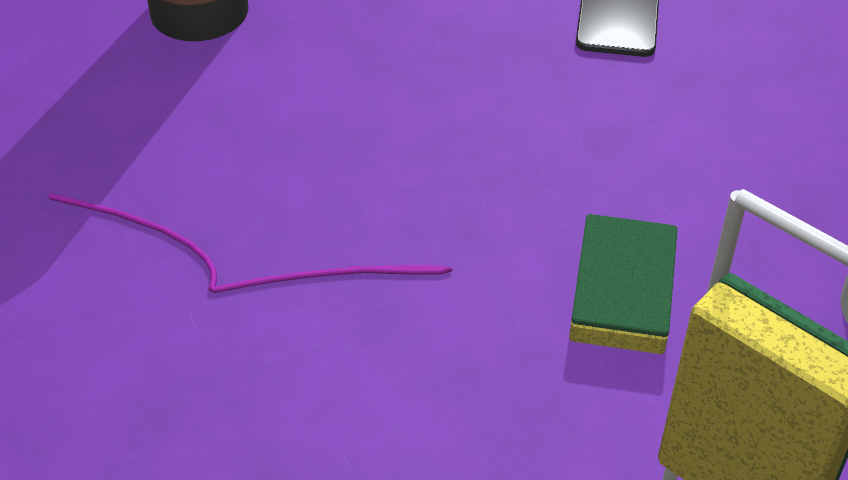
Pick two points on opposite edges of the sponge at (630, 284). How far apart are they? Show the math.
Actual size ~ 6.7 cm
Endpoints: (578, 277), (672, 290)
Size in the image = sqrt((672 - 578)**2 + (290 - 277)**2) = 95 px
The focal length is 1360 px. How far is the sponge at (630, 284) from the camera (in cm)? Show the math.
Depth = focal length * actual size / size in the image = 1360 * 6.7 / 95 = 95.9 cm
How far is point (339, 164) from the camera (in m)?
1.093
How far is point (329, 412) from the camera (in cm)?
93.0
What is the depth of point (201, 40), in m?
1.197
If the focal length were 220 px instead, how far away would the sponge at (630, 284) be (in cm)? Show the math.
Depth = focal length * actual size / size in the image = 220 * 6.7 / 95 = 15.5 cm
